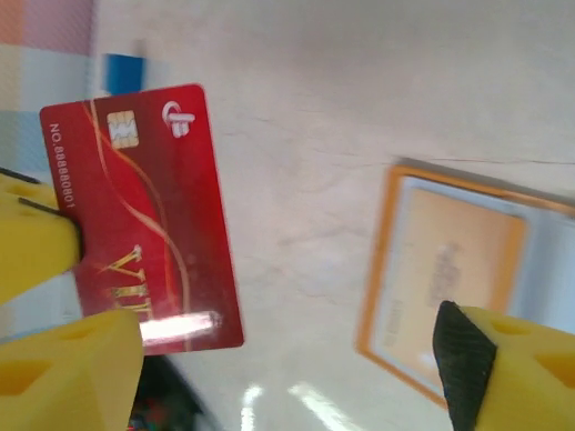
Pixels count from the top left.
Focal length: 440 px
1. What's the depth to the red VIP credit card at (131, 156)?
Maybe 13.4cm.
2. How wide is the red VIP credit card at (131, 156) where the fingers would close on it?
4.6cm or so.
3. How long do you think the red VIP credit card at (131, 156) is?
8.3cm end to end.
